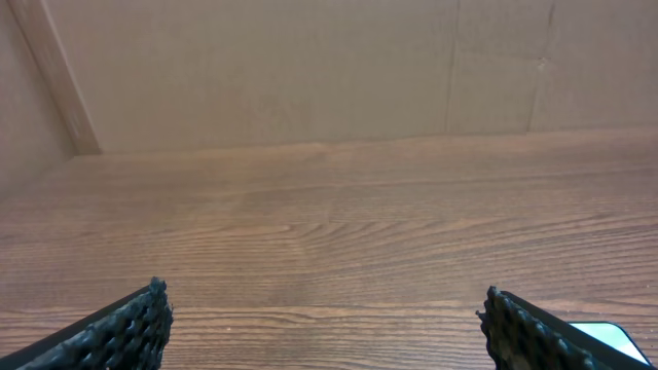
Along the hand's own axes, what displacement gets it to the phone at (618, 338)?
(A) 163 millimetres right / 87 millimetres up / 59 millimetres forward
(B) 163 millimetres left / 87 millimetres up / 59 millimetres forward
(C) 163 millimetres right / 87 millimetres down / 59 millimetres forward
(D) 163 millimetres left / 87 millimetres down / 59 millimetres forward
C
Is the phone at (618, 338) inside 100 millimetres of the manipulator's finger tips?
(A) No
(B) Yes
A
